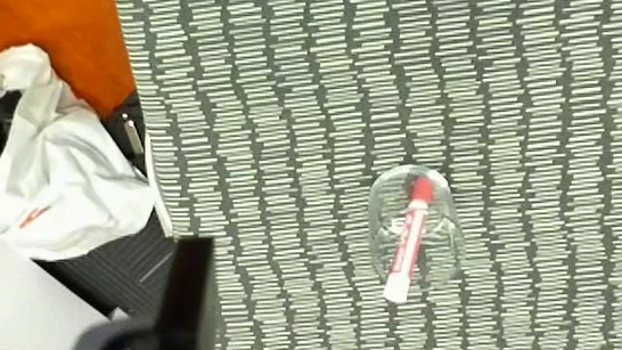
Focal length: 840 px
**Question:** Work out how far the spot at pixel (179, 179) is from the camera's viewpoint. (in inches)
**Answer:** Approx. 31 inches.

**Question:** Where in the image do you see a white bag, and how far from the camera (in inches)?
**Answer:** (59, 182), 48 inches

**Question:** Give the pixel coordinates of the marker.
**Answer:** (407, 244)

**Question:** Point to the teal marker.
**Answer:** I can't see the teal marker here.

